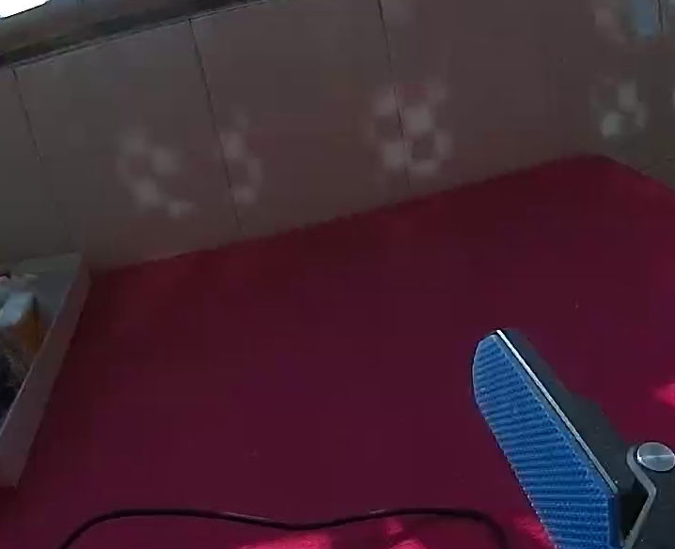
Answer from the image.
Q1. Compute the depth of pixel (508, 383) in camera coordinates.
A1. 4.2 in.

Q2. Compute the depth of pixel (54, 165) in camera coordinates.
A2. 22.5 in.

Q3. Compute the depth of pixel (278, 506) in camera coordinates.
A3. 13.0 in.

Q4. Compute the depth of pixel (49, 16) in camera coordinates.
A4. 20.7 in.

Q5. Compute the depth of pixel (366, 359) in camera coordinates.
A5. 17.5 in.

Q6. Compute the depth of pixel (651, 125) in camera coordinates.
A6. 27.7 in.

